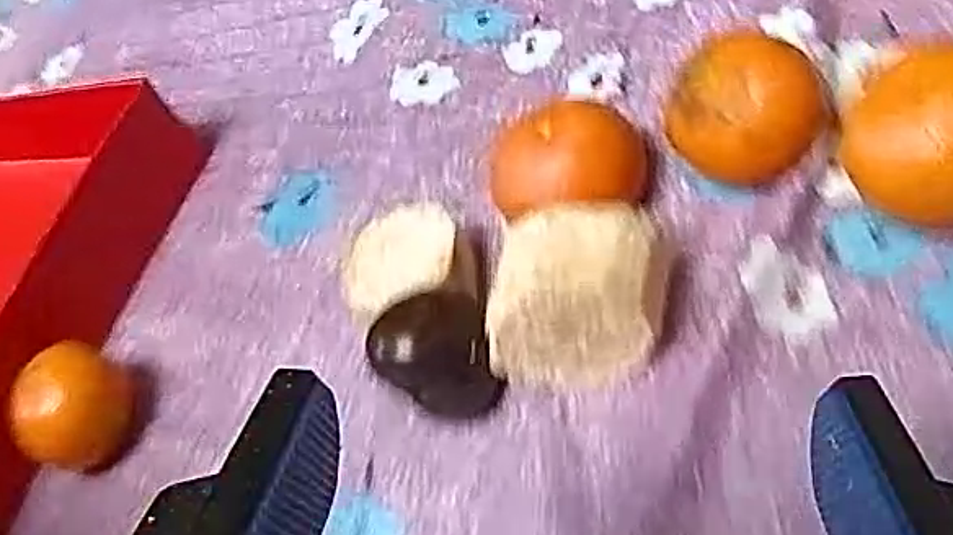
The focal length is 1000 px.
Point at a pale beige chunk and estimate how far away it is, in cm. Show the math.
Pixel: (580, 282)
Edge pixels: (494, 288), (664, 302)
Size in pixels = sqrt((664 - 494)^2 + (302 - 288)^2) = 171 px
True size ≈ 3.2 cm
Depth = focal length * true size / size in pixels = 1000 * 3.2 / 171 = 18.7 cm
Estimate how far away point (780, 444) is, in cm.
17.0
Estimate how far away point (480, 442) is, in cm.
19.5
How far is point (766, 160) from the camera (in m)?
0.200
